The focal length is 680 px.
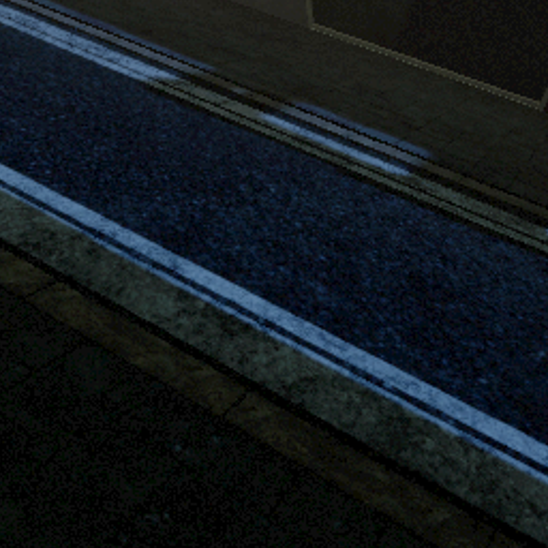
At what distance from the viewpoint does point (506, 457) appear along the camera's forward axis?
3.52m

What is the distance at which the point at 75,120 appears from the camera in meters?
5.87

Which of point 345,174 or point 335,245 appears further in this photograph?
point 345,174

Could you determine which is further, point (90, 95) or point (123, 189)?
point (90, 95)

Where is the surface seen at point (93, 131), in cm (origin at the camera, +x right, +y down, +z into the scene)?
(-155, -120, 576)

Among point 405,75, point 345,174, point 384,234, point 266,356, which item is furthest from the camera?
point 405,75

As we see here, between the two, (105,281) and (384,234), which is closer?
(105,281)

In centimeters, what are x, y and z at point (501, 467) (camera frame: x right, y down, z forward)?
(111, 96, 343)

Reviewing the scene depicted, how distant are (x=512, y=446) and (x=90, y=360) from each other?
2.19m

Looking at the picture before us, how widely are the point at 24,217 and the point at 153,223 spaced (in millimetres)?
848

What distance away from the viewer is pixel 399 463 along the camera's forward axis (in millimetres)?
3291

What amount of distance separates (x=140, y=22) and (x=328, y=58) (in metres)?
2.86

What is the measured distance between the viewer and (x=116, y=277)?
3.95 m

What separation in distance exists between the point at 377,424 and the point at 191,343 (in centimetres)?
105

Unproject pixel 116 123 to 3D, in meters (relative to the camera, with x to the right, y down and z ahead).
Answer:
(-1.42, -1.34, 6.08)

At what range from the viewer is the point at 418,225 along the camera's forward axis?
5.87 metres

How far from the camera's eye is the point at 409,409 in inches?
143

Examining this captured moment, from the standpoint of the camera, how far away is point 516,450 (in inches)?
141

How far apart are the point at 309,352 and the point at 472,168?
14.6 ft

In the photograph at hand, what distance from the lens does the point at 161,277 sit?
4076 millimetres

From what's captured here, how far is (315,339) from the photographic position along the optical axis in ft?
13.0

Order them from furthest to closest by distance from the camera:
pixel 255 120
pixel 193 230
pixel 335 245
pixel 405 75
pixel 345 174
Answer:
pixel 405 75, pixel 255 120, pixel 345 174, pixel 335 245, pixel 193 230

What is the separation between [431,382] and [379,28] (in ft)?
30.5
